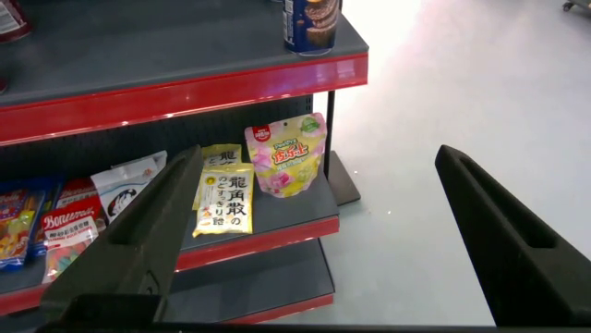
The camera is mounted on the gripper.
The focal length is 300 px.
- the point at <222, 265> compared to the point at <148, 43>, nearer: The point at <148, 43>.
- camera depth of the point at <324, 73>: 39.2 centimeters.
- depth to the point at <450, 230>: 133.1 centimeters.
- camera-to-point at <130, 136> distance: 79.2 centimeters.
- camera-to-point at <173, 121> distance: 79.2 centimeters.
- range to the point at <530, 53>: 207.2 centimeters.
- the point at <222, 265> to the point at <530, 53> dist: 241.4 centimeters.
